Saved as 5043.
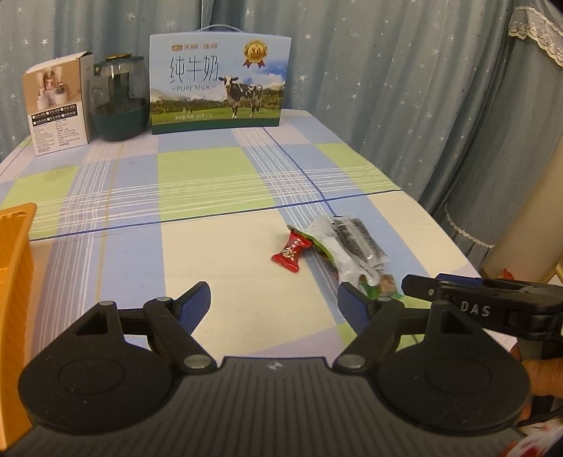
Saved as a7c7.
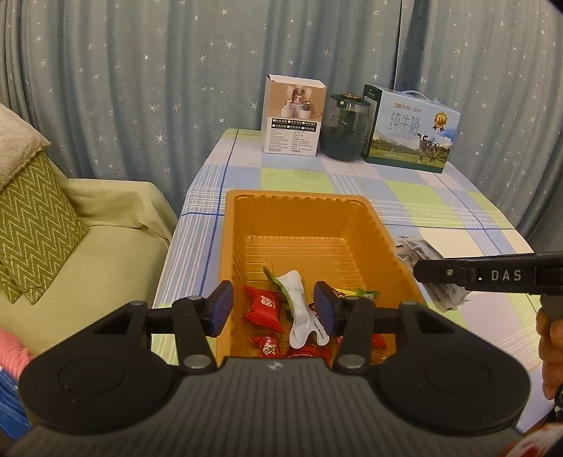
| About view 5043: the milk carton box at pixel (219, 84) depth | 45 cm |
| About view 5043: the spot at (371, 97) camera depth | 86 cm |
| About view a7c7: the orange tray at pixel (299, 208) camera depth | 38 cm |
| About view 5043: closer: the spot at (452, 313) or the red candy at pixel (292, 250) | The spot at (452, 313) |
